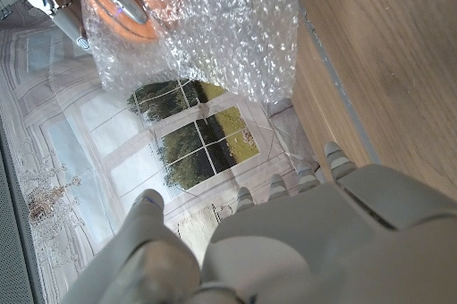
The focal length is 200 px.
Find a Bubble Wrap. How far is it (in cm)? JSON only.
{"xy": [225, 22], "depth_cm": 21.6}
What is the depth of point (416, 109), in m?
0.177
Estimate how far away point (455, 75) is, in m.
0.136
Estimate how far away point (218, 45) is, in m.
0.229
